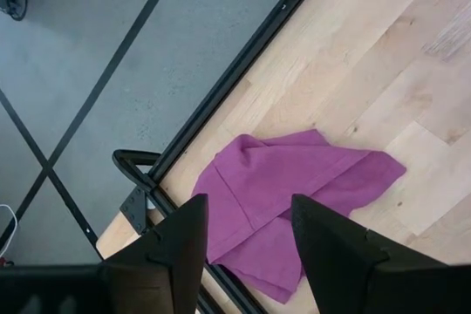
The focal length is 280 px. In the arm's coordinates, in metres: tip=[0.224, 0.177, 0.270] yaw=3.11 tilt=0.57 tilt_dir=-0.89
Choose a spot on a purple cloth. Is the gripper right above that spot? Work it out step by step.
Purple cloth: at (262, 170)
Going straight down, the gripper lands at: (316, 189)
Gap right in the image ≈ -0.065 m
Gap up in the image ≈ 0.024 m
Image right, in the arm's axes = (cos(yaw), sin(yaw)) = (cos(3.11), sin(3.11)) = (-1.000, 0.032)
Image up, in the arm's axes = (-sin(yaw), cos(yaw)) = (-0.032, -1.000)
Move = gap right × image right + gap up × image up = -0.065 × (-1.000, 0.032) + 0.024 × (-0.032, -1.000) = (0.064, -0.026) m
New position = tip + move = (0.224, 0.177) + (0.064, -0.026) = (0.288, 0.151) m
Length of the move = √(0.064² + (-0.026)²) = 0.069 m
Lined up (within 0.02 m)? 0.069 ≥ 0.02, so no
